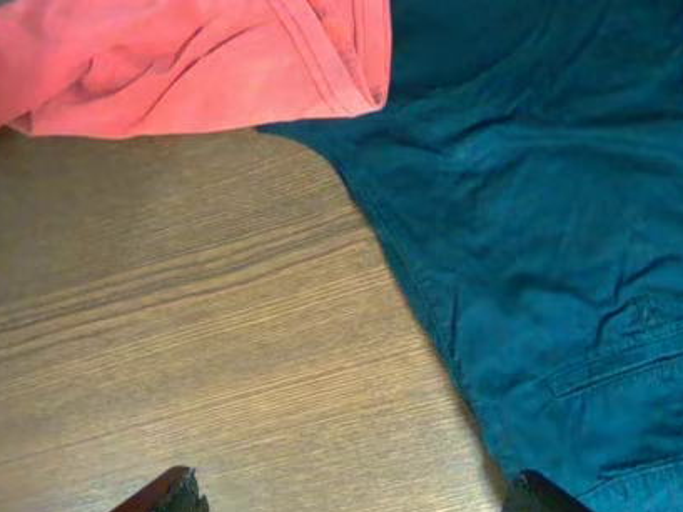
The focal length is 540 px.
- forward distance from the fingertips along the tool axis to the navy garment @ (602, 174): 24.7 centimetres
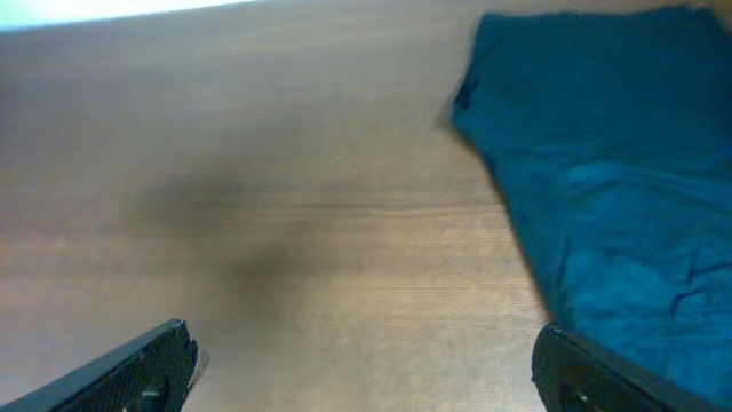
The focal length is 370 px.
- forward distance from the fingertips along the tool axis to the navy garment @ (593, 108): 33.1 centimetres
